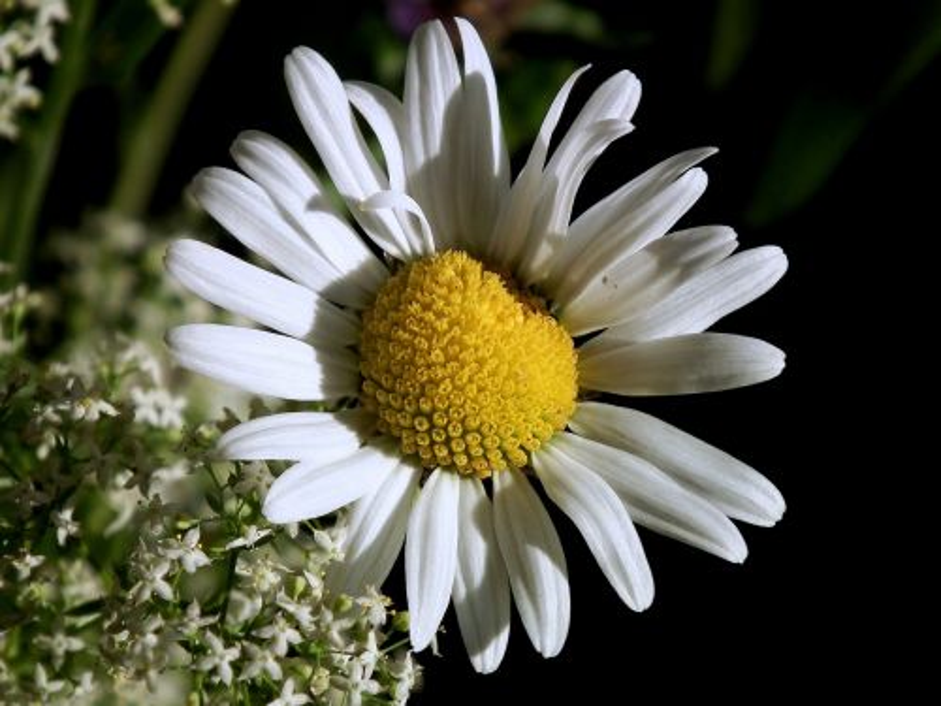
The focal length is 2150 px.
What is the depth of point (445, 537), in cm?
15.2
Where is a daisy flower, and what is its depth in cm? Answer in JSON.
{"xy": [478, 341], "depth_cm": 15.4}
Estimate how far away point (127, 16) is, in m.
0.190
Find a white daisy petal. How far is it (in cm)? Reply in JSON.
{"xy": [478, 145], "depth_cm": 15.8}
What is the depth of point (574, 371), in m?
0.158
